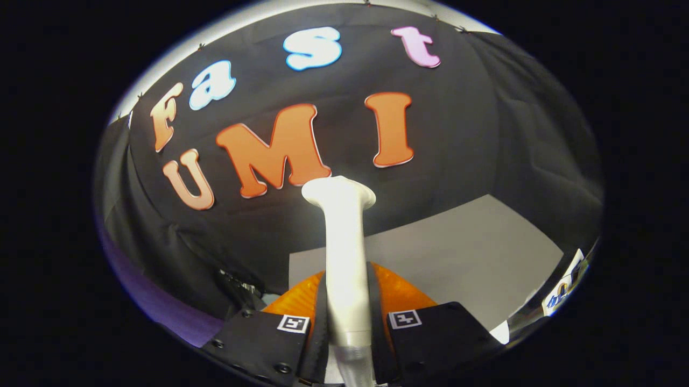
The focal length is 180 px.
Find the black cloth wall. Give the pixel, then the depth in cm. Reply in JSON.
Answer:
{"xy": [484, 134], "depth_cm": 56.8}

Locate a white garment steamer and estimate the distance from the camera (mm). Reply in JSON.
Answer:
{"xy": [344, 252], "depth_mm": 122}

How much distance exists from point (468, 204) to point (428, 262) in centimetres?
25.8

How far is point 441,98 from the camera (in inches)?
19.04

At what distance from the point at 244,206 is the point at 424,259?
67.8 centimetres

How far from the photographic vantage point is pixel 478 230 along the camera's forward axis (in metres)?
0.31

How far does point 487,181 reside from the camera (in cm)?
72.6

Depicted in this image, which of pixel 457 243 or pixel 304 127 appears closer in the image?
pixel 457 243

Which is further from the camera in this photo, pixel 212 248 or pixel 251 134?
pixel 212 248

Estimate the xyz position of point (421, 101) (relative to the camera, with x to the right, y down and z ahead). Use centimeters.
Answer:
(25.7, -40.0, 49.1)

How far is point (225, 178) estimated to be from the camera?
0.55 metres

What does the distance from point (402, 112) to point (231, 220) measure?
2.822 feet

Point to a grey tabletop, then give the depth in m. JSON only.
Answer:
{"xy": [463, 252], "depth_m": 0.272}

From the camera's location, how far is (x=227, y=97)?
384 mm

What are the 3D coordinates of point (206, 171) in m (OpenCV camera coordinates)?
(-0.564, -0.131, 0.522)

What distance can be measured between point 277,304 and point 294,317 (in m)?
0.02

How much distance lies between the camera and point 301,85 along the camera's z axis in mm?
418

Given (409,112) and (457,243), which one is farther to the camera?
(409,112)

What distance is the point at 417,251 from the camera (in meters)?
0.30

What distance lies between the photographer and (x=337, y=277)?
10.8cm
